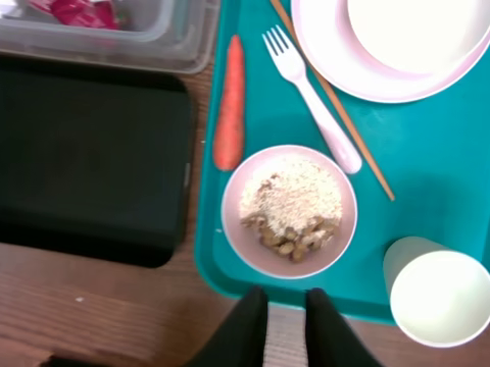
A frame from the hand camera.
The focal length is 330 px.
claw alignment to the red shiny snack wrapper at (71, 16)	Left 8 inches, up 3 inches.
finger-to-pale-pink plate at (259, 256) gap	9 inches.
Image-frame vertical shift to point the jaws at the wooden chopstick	Up.
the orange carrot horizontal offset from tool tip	Left 2 inches.
